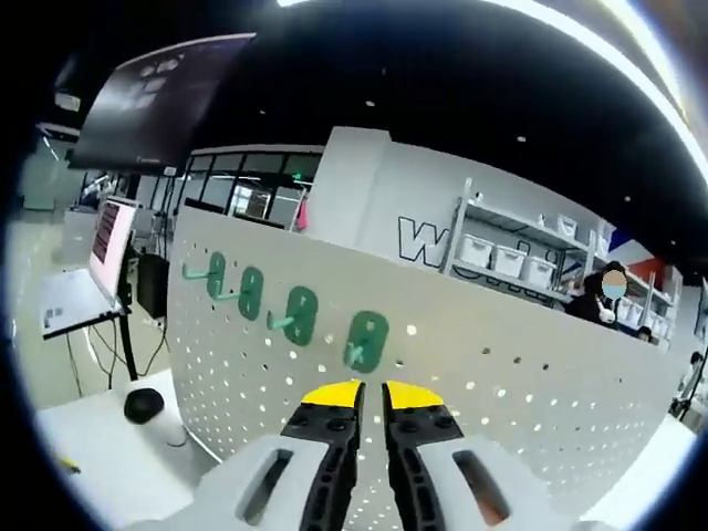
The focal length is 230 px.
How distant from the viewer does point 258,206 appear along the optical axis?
11.567 ft

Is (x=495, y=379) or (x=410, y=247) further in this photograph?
(x=410, y=247)

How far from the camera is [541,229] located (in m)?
1.768

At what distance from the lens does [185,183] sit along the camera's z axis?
12.533ft

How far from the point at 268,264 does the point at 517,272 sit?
86.29 inches

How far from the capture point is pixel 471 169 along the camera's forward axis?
8.097ft

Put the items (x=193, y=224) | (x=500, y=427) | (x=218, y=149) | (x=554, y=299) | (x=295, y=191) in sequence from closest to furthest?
(x=500, y=427) → (x=193, y=224) → (x=554, y=299) → (x=295, y=191) → (x=218, y=149)

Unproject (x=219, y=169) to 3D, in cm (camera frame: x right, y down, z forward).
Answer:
(-299.9, -205.6, 372.0)

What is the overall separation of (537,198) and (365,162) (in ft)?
7.178

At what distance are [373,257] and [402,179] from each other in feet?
9.098

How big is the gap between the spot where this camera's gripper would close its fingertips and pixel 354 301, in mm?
47

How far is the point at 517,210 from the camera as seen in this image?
232.5cm

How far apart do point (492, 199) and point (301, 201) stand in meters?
2.236

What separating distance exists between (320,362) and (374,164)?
8.938 feet

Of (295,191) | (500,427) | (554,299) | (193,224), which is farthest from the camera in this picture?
(295,191)

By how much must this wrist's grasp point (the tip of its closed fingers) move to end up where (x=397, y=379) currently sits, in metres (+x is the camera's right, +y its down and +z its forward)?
(0.009, 0.018, 0.017)

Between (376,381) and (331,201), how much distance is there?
8.714ft

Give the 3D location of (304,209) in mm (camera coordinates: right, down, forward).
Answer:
(-720, -706, 2551)

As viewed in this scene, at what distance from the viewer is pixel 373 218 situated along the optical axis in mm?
2721

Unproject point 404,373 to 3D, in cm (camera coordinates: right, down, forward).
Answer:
(2.4, 6.8, 14.4)

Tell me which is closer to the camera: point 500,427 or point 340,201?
point 500,427

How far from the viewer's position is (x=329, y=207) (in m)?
2.621

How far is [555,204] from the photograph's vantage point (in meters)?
2.182

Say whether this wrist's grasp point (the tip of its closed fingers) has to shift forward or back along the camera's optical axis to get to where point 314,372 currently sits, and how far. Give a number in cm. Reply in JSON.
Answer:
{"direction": "forward", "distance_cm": 3.4}

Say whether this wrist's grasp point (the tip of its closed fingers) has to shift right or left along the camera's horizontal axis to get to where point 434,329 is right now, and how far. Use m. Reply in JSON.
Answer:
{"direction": "right", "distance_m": 0.030}

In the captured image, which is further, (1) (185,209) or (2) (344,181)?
(2) (344,181)

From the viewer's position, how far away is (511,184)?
7.675 ft
